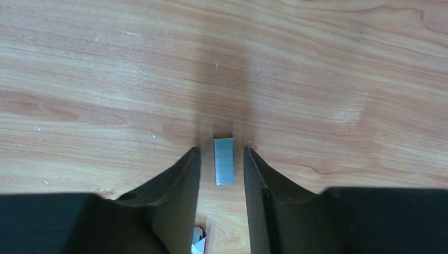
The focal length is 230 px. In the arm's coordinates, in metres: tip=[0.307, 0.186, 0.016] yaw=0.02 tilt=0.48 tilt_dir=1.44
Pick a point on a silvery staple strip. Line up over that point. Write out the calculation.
Silvery staple strip: at (224, 161)
Spot straight below the gripper: (220, 152)
Error right in the image ≈ 0.003 m
Error up in the image ≈ -0.005 m
Image right, in the arm's axes = (cos(yaw), sin(yaw)) = (cos(0.02), sin(0.02)) = (1.000, 0.020)
Image up, in the arm's axes = (-sin(yaw), cos(yaw)) = (-0.020, 1.000)
Move = error right · image right + error up · image up = 0.003 · (1.000, 0.020) + (-0.005) · (-0.020, 1.000) = (0.003, -0.005) m
New position = tip + move = (0.307, 0.186) + (0.003, -0.005) = (0.310, 0.181) m
Length of the move = √(0.003² + (-0.005)²) = 0.006 m
Already lined up (within 0.02 m)? 0.006 < 0.02, so yes
